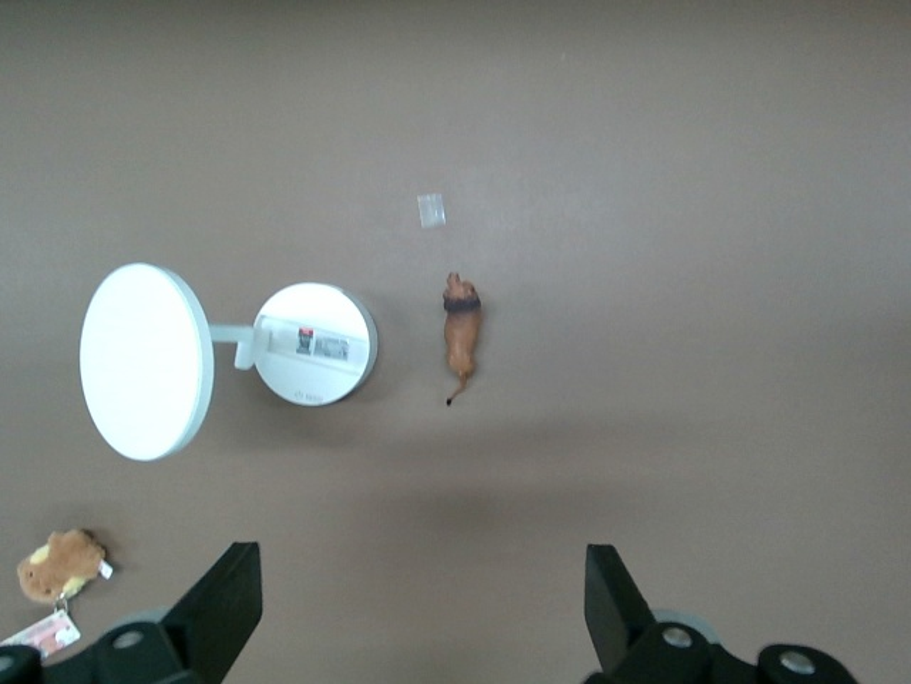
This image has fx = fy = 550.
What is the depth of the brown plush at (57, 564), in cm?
56.9
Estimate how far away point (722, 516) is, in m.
0.551
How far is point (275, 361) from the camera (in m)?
0.535
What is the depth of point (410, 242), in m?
0.551
